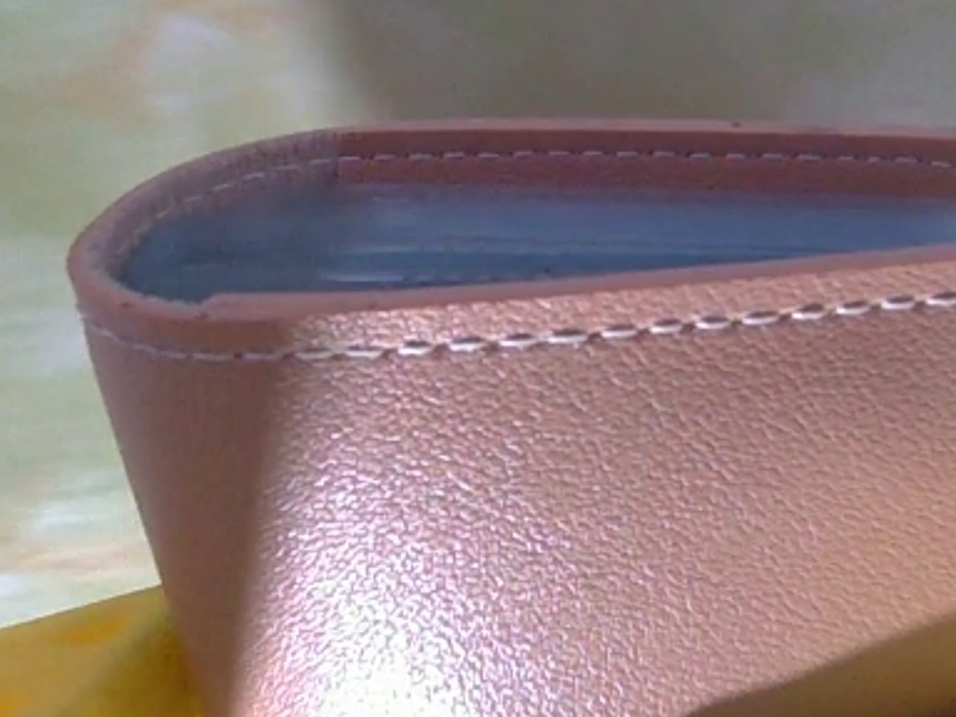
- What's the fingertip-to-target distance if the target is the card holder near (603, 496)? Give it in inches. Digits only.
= 1.4
